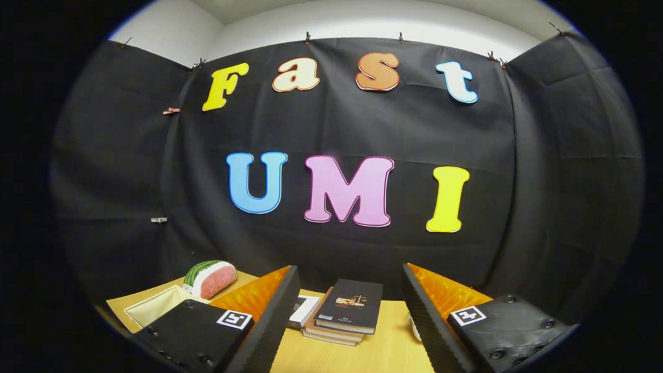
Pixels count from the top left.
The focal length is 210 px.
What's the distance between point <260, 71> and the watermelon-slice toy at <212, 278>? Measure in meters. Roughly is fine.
1.14m

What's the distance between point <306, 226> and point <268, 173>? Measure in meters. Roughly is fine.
0.31m

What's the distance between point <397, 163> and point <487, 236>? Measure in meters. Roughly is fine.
0.59m

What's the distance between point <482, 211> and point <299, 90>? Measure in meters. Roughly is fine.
1.04m

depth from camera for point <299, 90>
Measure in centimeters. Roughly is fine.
85cm

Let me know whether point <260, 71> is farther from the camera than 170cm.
nope

